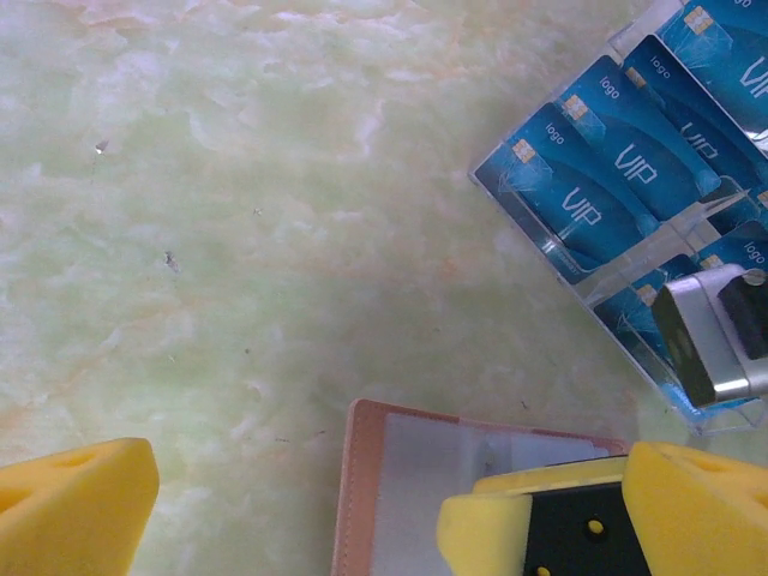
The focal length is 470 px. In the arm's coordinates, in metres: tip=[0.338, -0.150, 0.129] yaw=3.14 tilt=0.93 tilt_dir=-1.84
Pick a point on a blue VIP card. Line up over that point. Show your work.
Blue VIP card: at (625, 129)
Going straight down, the gripper lands at: (299, 452)
Error right in the image ≈ 0.142 m
Error up in the image ≈ 0.155 m
Image right, in the arm's axes = (cos(yaw), sin(yaw)) = (cos(3.14), sin(3.14)) = (-1.000, 0.002)
Image up, in the arm's axes = (-sin(yaw), cos(yaw)) = (-0.002, -1.000)
Move = error right * image right + error up * image up = 0.142 * (-1.000, 0.002) + 0.155 * (-0.002, -1.000) = (-0.142, -0.155) m
New position = tip + move = (0.338, -0.150) + (-0.142, -0.155) = (0.196, -0.305) m
Length of the move = sqrt((-0.142)^2 + (-0.155)^2) = 0.210 m
Lined up already (within 0.02 m)? 0.210 >= 0.02, so no
